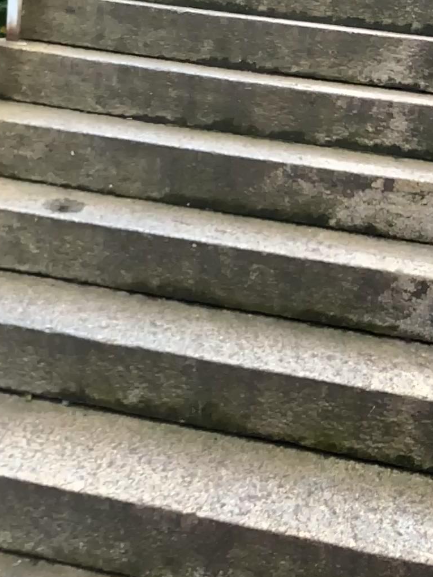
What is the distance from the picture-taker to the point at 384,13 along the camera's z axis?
3.14 meters

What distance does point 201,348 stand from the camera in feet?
6.54

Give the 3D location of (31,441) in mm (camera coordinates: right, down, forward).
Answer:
(-374, 309, 1839)

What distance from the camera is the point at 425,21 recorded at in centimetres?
312

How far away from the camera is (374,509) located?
69.6 inches

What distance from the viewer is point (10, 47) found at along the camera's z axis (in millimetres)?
2872

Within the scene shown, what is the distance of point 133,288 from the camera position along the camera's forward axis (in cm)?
225

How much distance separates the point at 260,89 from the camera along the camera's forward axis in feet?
9.01

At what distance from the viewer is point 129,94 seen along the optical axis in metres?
2.76

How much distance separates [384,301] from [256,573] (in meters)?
0.75

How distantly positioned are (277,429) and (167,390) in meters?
0.25

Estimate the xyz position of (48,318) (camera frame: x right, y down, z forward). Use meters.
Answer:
(-0.37, 0.07, 2.01)

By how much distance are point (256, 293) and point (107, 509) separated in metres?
0.70

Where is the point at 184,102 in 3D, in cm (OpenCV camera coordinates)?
(-10, -57, 274)

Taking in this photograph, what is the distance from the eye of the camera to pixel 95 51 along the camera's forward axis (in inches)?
117
